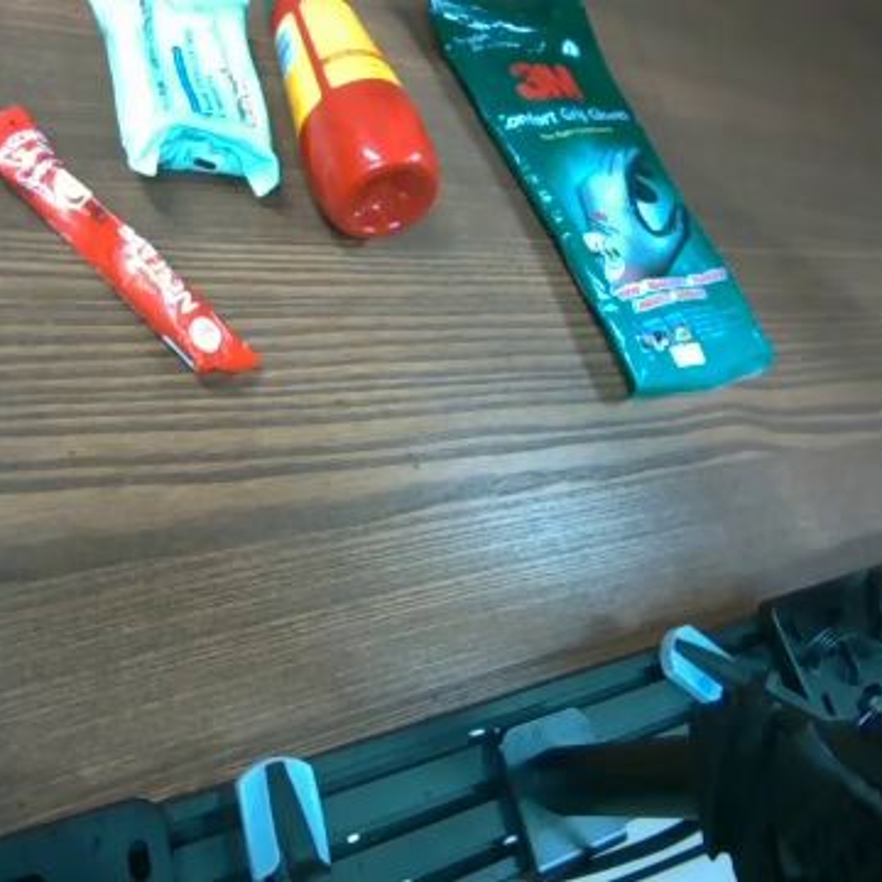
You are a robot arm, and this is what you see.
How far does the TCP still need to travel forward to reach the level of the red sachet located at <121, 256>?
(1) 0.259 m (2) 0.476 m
(1) 0.259 m
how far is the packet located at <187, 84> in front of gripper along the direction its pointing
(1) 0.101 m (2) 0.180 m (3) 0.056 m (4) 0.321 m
(4) 0.321 m
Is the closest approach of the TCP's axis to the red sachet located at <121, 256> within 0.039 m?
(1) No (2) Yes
(1) No
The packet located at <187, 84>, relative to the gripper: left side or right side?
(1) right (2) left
(2) left
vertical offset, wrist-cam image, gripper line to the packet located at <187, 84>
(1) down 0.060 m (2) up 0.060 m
(2) up 0.060 m
